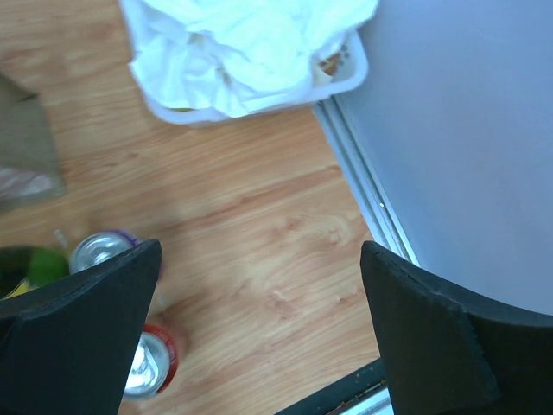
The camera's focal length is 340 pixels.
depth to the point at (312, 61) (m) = 0.371
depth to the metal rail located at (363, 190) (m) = 0.500
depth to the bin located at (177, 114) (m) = 0.356
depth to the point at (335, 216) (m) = 0.467
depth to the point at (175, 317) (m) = 0.408
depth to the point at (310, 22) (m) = 0.354
